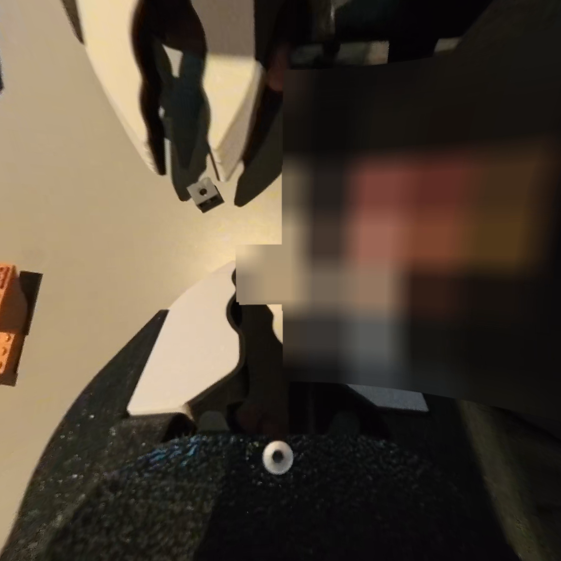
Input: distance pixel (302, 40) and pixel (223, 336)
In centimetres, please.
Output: 19.4 centimetres
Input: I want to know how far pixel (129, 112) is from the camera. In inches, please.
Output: Roughly 4.8 inches.
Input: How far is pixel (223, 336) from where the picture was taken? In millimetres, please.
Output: Roughly 81 millimetres from the viewpoint.
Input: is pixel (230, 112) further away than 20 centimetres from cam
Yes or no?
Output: no
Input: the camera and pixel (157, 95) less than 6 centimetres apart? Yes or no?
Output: no
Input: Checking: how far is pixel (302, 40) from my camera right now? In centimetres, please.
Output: 16.5 centimetres.
